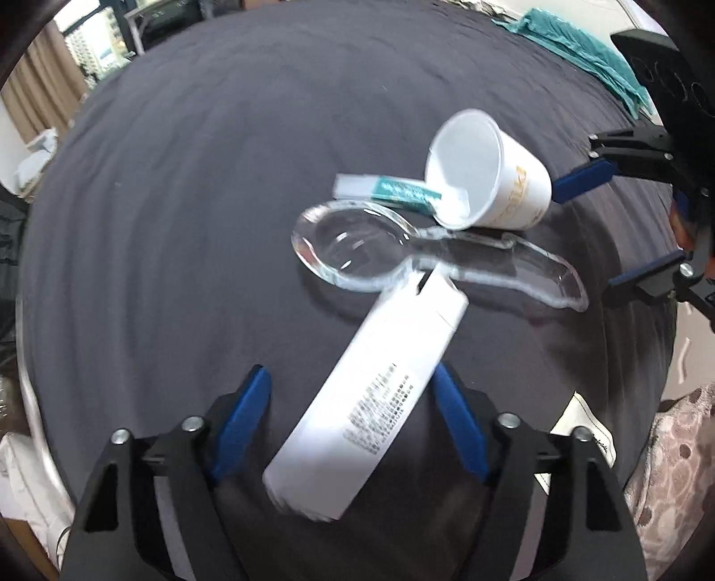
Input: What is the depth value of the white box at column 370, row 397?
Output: Close to 4 in.
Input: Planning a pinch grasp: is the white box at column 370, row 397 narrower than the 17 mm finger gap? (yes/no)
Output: no
